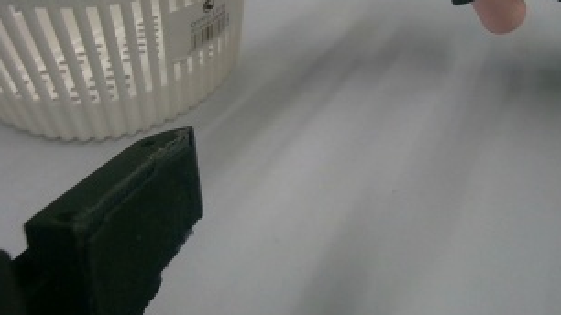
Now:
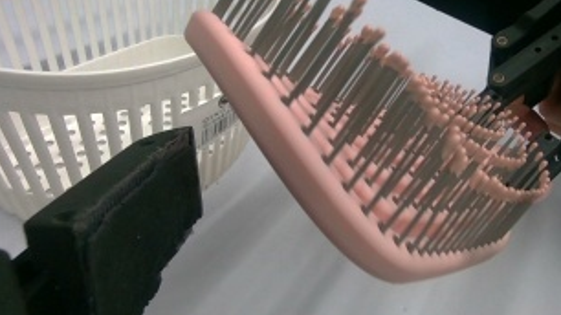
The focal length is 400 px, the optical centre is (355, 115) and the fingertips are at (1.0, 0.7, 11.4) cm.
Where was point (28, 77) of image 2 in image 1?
out of view
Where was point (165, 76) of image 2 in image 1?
out of view
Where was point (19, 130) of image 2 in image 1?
[20, 27]
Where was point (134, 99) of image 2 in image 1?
out of view
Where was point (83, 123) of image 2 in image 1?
[80, 18]
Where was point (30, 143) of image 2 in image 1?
[32, 42]
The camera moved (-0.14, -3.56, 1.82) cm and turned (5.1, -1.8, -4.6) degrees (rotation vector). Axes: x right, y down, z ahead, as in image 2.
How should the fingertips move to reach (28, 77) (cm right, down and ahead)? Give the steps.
Match in image 1: out of view, so can't triangulate
Depth: about 12.4 cm
Right of the camera: about -10.3 cm
Down from the camera: about -1.2 cm
From the fingertips = (right, down, depth) - fingertips = (-10.3, -1.2, 12.4) - (1.0, 0.7, 11.4) = (-11.3, -1.9, 1.0) cm
If I closed now, would that point be between the fingertips? no
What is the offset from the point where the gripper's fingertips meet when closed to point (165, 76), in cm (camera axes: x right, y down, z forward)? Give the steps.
Match in image 1: out of view, so can't triangulate
Depth: about 14.9 cm
Right of the camera = (x - centre x) * depth / focal length = (165 - 355) * 14.9 / 400 = -7.1 cm
Down from the camera = (y - centre y) * depth / focal length = (76 - 115) * 14.9 / 400 = -1.5 cm
From the fingertips = (right, down, depth) - fingertips = (-7.1, -1.5, 14.9) - (1.0, 0.7, 11.4) = (-8.1, -2.2, 3.5) cm
If I closed now, would that point be between the fingertips? no
